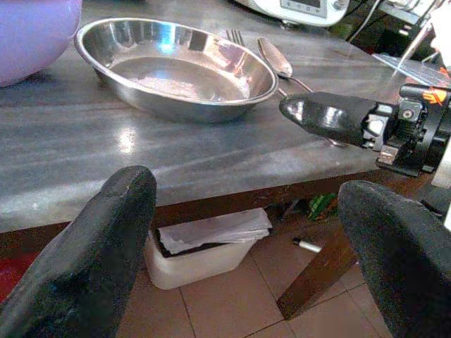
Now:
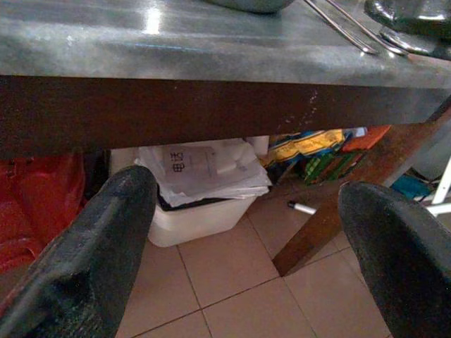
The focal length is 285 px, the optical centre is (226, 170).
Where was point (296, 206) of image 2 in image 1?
[301, 244]
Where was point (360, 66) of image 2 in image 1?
[314, 167]
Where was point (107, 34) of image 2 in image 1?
[68, 193]
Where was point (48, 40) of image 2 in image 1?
[17, 210]
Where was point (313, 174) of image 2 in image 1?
[317, 211]
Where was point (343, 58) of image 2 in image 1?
[296, 163]
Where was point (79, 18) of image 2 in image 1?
[47, 179]
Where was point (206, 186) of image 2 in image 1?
[205, 232]
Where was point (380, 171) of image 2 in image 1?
hidden
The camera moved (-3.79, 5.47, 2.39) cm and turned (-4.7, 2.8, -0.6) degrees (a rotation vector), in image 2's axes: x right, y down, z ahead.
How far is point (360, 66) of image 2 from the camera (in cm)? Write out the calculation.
In image 1: (314, 167)
Lens distortion: small
Corrected for the turn = (314, 167) rotated by (4.7, -2.8, 0.6) degrees = (299, 145)
Shift in y = 145 - 66 = 79 px
Pixels from centre = 145 - 170 = -25 px
Depth = (focal length * move down - pixels from centre * move ahead) / shift = (285 * 5.47 - (-25) * 2.39) / 79 = (1558.95 - (-59.75)) / 79 = 1618.7 / 79 = 20.5 cm
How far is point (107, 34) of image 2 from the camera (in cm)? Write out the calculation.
In image 1: (68, 193)
Lens distortion: small
Corrected for the turn = (68, 193) rotated by (4.7, -2.8, 0.6) degrees = (50, 168)
Shift in y = 168 - 34 = 134 px
Pixels from centre = 168 - 170 = -2 px
Depth = (focal length * move down - pixels from centre * move ahead) / shift = (285 * 5.47 - (-2) * 2.39) / 134 = (1558.95 - (-4.78)) / 134 = 1563.73 / 134 = 11.7 cm
